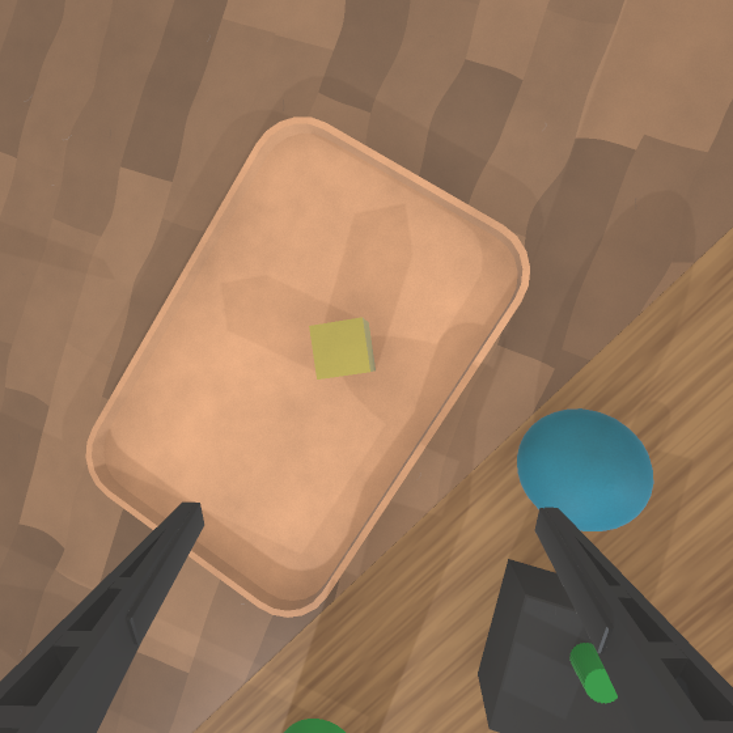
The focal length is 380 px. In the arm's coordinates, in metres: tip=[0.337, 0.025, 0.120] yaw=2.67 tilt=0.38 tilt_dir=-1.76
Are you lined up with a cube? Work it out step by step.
Cube: at (342, 348)
Spot straight below the gripper: (389, 442)
Error right in the image ~ -0.024 m
Error up in the image ~ 0.053 m
Image right, in the arm's axes = (cos(yaw), sin(yaw)) = (cos(2.67), sin(2.67)) = (-0.891, 0.454)
Image up, in the arm's axes = (-sin(yaw), cos(yaw)) = (-0.454, -0.891)
Move = error right * image right + error up * image up = -0.024 * (-0.891, 0.454) + 0.053 * (-0.454, -0.891) = (-0.003, -0.058) m
New position = tip + move = (0.337, 0.025) + (-0.003, -0.058) = (0.334, -0.033) m
Length of the move = sqrt((-0.003)**2 + (-0.058)**2) = 0.058 m
Lined up (within 0.02 m)? 0.058 >= 0.02, so no
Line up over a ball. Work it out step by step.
Ball: at (585, 469)
Spot straight below the gripper: (389, 442)
Error right in the image ~ 0.084 m
Error up in the image ~ 0.004 m
Image right, in the arm's axes = (cos(yaw), sin(yaw)) = (cos(2.67), sin(2.67)) = (-0.891, 0.454)
Image up, in the arm's axes = (-sin(yaw), cos(yaw)) = (-0.454, -0.891)
Move = error right * image right + error up * image up = 0.084 * (-0.891, 0.454) + 0.004 * (-0.454, -0.891) = (-0.077, 0.035) m
New position = tip + move = (0.337, 0.025) + (-0.077, 0.035) = (0.260, 0.060) m
Length of the move = sqrt((-0.077)**2 + 0.035**2) = 0.085 m
Lined up already (within 0.02 m)? 0.085 >= 0.02, so no
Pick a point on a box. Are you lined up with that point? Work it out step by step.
Box: at (538, 661)
Spot straight below the gripper: (389, 442)
Error right in the image ~ 0.074 m
Error up in the image ~ -0.095 m
Image right, in the arm's axes = (cos(yaw), sin(yaw)) = (cos(2.67), sin(2.67)) = (-0.891, 0.454)
Image up, in the arm's axes = (-sin(yaw), cos(yaw)) = (-0.454, -0.891)
Move = error right * image right + error up * image up = 0.074 * (-0.891, 0.454) + (-0.095) * (-0.454, -0.891) = (-0.023, 0.118) m
New position = tip + move = (0.337, 0.025) + (-0.023, 0.118) = (0.314, 0.143) m
Length of the move = sqrt((-0.023)**2 + 0.118**2) = 0.120 m
Lined up (within 0.02 m)? 0.120 >= 0.02, so no
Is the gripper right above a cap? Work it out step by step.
Cap: at (592, 673)
Spot straight below the gripper: (389, 442)
Error right in the image ~ 0.091 m
Error up in the image ~ -0.086 m
Image right, in the arm's axes = (cos(yaw), sin(yaw)) = (cos(2.67), sin(2.67)) = (-0.891, 0.454)
Image up, in the arm's axes = (-sin(yaw), cos(yaw)) = (-0.454, -0.891)
Move = error right * image right + error up * image up = 0.091 * (-0.891, 0.454) + (-0.086) * (-0.454, -0.891) = (-0.042, 0.118) m
New position = tip + move = (0.337, 0.025) + (-0.042, 0.118) = (0.295, 0.143) m
Length of the move = sqrt((-0.042)**2 + 0.118**2) = 0.125 m
Lined up (within 0.02 m)? 0.125 >= 0.02, so no
